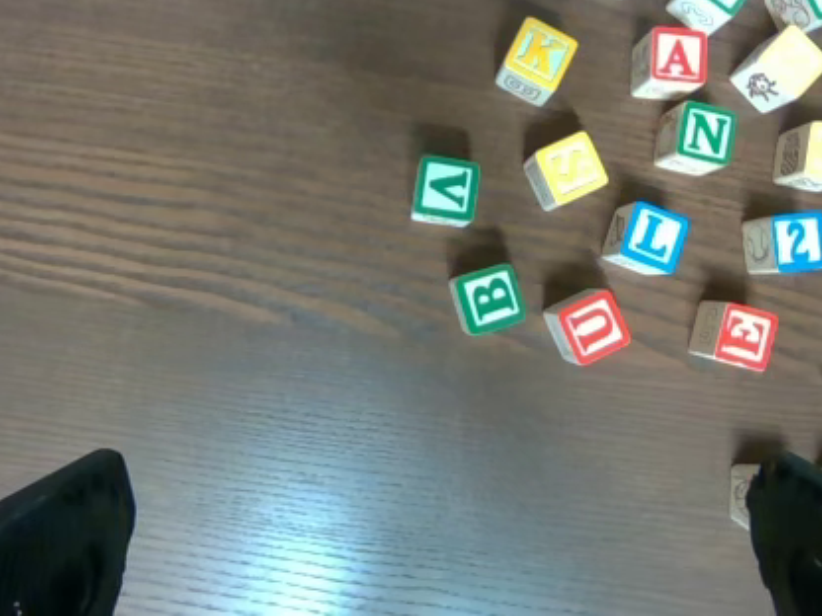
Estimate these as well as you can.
Between saying the yellow block located at 793,56 is on the photo's right and saying it is on the photo's left, which is accurate, the first or the second?
The first
In normalised coordinates running from -1 at the left edge to +1 at the right edge, is the yellow cube located at 564,168's horizontal coordinate negative or positive?
Positive
With the origin at the red-lettered cube located at 585,322 and x increasing to the left in the image, is the yellow block located at 793,56's x coordinate negative or positive?
Negative
Should the camera swing left or right to carry the red-lettered cube located at 585,322 away from the centre of the view?
Left
